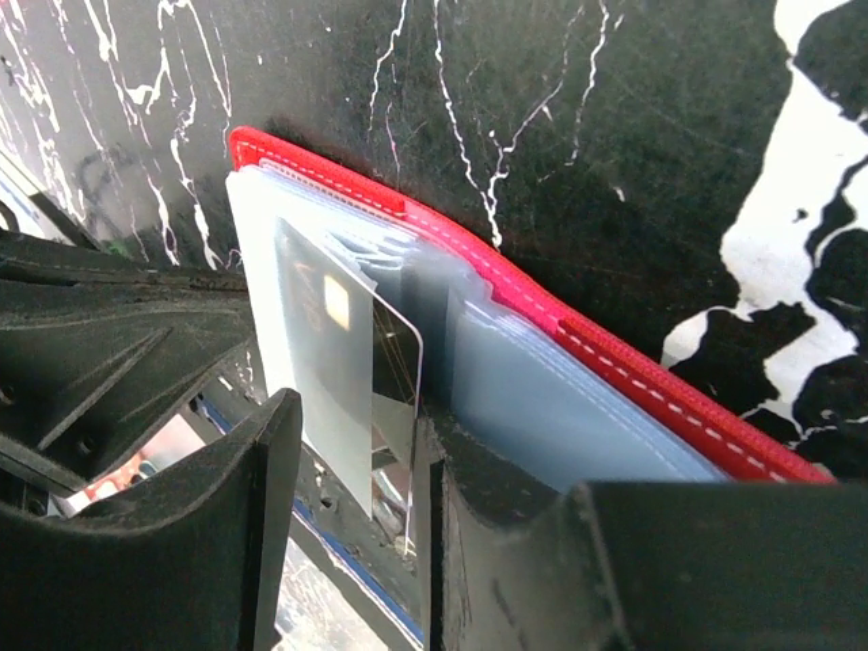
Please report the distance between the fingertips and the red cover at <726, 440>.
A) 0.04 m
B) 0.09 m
B
